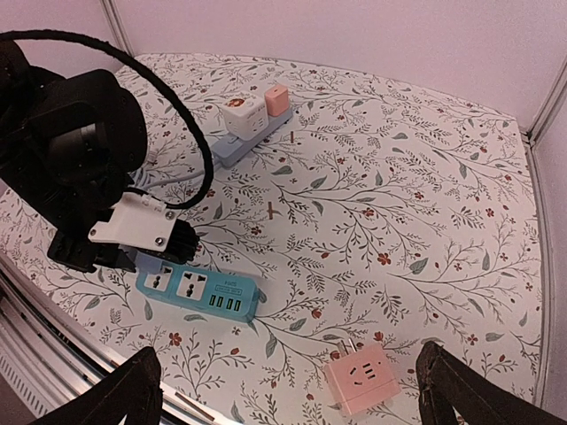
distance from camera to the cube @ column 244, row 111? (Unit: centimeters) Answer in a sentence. The cube @ column 244, row 111 lies at roughly 44.2 centimeters from the camera.
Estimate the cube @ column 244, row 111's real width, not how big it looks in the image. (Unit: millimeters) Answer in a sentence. The true width of the cube @ column 244, row 111 is 73 millimeters.
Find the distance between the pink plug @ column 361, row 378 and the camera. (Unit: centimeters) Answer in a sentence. The pink plug @ column 361, row 378 is at a depth of 25.3 centimeters.
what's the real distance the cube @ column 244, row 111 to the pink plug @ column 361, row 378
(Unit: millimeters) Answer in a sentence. Measured in 3D, the distance from the cube @ column 244, row 111 to the pink plug @ column 361, row 378 is 389 millimeters.
